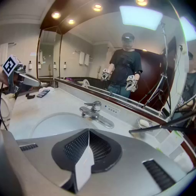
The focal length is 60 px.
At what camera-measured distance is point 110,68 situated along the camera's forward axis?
3.015ft

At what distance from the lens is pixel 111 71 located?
925 mm

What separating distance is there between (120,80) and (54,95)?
37.34 inches

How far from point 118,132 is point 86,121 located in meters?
0.19

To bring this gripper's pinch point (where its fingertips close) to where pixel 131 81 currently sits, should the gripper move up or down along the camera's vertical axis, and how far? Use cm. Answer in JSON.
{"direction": "up", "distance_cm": 23.0}

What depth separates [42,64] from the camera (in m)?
0.77

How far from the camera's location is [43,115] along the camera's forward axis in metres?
0.26

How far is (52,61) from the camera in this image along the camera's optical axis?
910 mm

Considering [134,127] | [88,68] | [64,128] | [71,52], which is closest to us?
[64,128]

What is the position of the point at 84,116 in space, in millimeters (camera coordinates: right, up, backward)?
(-58, -82, -247)

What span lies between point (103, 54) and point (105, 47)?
0.21 m

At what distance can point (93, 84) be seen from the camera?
2025mm

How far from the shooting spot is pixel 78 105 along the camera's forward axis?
45.5 cm

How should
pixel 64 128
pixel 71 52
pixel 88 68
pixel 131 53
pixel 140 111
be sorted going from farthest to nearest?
pixel 88 68 > pixel 71 52 > pixel 131 53 > pixel 140 111 > pixel 64 128

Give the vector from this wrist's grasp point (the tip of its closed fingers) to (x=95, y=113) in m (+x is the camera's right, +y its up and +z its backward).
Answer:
(0.011, -0.034, -0.220)

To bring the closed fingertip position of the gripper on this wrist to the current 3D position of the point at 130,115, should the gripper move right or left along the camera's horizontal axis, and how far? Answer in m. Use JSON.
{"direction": "right", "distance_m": 0.227}

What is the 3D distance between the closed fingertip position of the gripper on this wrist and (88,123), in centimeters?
23.2

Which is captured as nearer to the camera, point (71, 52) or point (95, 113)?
point (95, 113)

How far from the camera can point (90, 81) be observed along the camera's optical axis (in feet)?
6.58

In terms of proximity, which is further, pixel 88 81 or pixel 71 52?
pixel 88 81

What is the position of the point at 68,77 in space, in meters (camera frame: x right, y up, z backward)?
(-0.750, 0.524, -1.315)

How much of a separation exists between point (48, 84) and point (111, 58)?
1.20 m

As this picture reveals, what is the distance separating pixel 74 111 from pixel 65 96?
273mm

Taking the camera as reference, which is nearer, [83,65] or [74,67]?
[74,67]

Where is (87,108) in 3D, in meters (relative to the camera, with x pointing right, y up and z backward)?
(-0.079, -0.080, -0.444)

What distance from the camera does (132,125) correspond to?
336 mm

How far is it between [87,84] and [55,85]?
108.2cm
